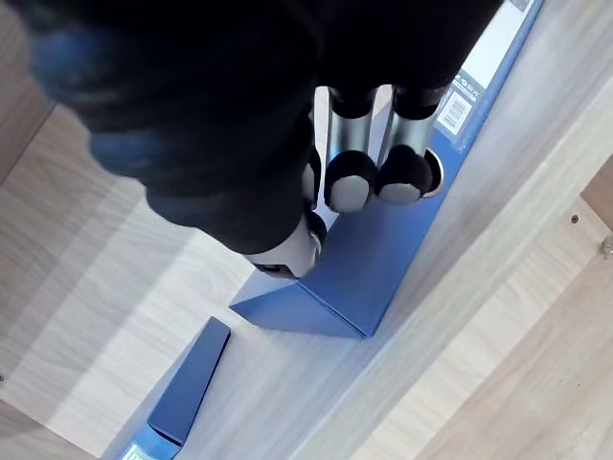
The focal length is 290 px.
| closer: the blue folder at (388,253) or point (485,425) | the blue folder at (388,253) |
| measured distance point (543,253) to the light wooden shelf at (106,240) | 0.628 m |
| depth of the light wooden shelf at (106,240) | 0.403 m |
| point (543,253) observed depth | 0.419 m |
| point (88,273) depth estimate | 0.406 m |
